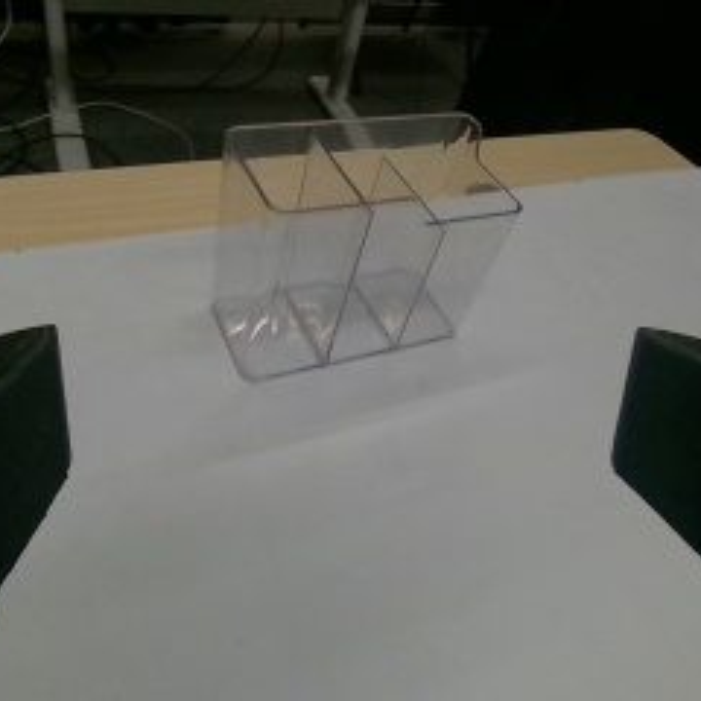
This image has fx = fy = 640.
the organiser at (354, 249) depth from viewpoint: 10.3 inches
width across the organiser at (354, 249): 5.6 inches
